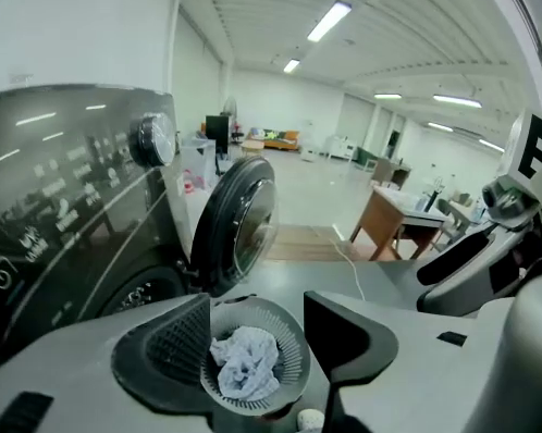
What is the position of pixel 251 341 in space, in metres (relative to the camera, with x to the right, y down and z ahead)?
(-0.063, 0.467, 0.528)

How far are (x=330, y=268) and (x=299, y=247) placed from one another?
1.065ft

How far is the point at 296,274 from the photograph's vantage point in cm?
97.0

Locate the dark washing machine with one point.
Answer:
(34, 208)

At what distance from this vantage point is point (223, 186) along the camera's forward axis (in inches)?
13.22

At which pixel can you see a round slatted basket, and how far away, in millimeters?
[295,355], 460 millimeters

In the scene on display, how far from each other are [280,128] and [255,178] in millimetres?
5504

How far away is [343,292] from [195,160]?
1.47 metres

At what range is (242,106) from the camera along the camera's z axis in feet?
15.00

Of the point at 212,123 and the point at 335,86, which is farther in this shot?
the point at 335,86

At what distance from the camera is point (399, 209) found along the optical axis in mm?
973

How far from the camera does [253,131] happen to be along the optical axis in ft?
16.55

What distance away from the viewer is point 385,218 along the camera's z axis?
1099mm

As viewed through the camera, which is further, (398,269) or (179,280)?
(398,269)

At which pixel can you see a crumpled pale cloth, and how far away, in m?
[245, 362], 0.440 m

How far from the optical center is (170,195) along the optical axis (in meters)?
0.22

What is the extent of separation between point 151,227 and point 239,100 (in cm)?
570.5

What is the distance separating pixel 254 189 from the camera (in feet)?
1.34

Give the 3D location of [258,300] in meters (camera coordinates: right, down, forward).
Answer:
(-0.039, 0.285, 0.518)

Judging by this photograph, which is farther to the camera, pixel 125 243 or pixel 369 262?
pixel 369 262
